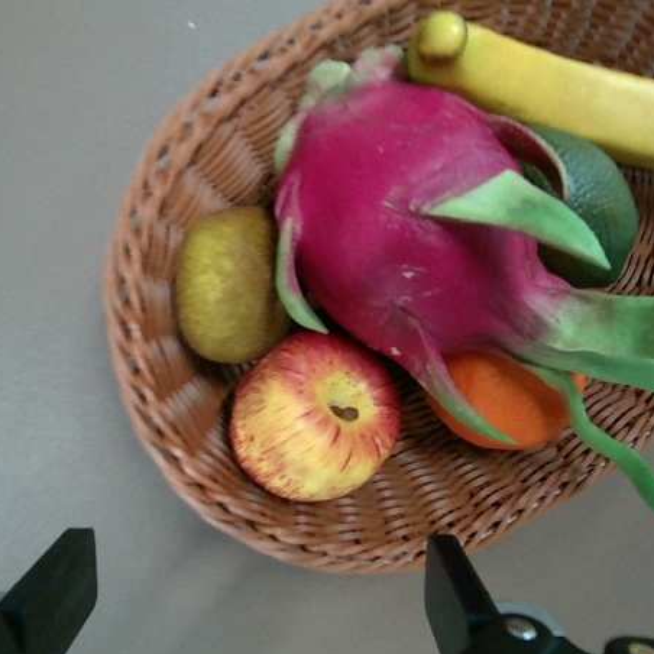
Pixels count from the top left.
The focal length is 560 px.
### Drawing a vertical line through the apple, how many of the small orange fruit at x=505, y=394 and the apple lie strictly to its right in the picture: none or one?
one

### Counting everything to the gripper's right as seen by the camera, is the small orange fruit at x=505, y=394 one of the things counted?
yes

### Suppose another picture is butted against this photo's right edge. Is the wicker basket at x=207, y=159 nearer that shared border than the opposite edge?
no

